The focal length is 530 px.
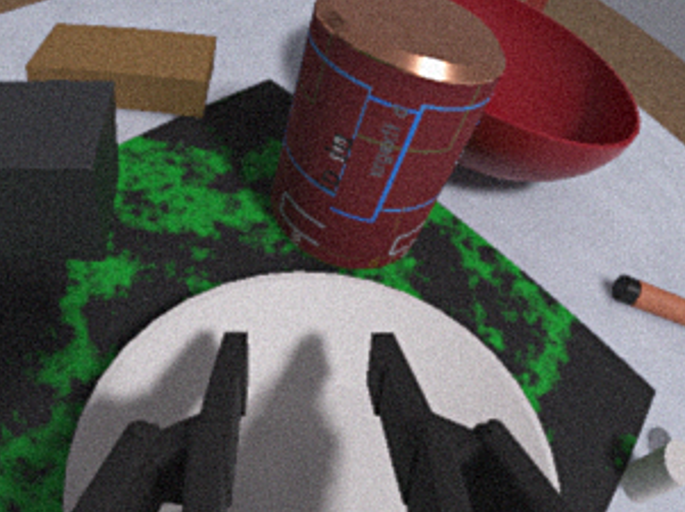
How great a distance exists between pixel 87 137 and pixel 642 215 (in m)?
0.360

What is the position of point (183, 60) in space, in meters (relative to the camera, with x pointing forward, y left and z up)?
(0.267, 0.086, 0.109)

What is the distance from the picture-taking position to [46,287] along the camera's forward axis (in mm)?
192

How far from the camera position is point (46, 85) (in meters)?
0.187

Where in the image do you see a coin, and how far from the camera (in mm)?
[658,438], 226 mm

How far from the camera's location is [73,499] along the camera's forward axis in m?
0.127

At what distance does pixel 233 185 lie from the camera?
254 mm

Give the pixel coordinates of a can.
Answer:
(378,119)

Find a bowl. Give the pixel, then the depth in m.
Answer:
(535, 89), 0.366 m

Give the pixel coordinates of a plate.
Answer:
(301, 479)

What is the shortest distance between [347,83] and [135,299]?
0.390ft

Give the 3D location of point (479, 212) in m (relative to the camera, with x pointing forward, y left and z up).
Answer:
(0.293, -0.078, 0.024)

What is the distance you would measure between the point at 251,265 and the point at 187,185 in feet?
0.182

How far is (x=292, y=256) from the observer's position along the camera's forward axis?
9.29 inches

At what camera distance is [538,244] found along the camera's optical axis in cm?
29.0

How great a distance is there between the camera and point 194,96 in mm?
267

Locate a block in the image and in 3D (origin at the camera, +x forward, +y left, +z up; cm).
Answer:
[42, 169], at (16.1, 10.4, 3.1)

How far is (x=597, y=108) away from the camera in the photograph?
331mm

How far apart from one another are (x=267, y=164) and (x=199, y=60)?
2.88 inches

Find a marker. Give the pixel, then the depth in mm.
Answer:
[667, 306], 271 mm
